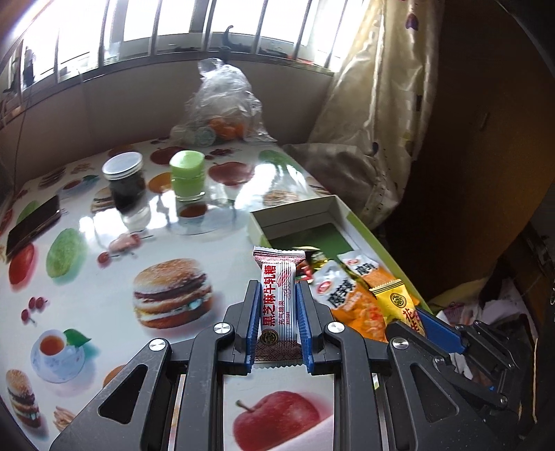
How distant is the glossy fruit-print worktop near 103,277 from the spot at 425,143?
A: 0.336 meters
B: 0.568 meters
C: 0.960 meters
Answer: C
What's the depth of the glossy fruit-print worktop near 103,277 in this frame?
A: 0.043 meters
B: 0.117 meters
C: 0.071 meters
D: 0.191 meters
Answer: D
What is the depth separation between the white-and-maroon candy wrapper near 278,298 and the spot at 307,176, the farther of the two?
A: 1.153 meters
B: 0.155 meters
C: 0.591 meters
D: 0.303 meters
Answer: D
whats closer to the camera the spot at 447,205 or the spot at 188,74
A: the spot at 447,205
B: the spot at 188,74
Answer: B
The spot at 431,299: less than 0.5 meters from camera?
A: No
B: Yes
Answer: A
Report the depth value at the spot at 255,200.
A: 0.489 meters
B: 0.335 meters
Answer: B
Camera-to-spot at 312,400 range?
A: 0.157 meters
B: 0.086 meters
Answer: A
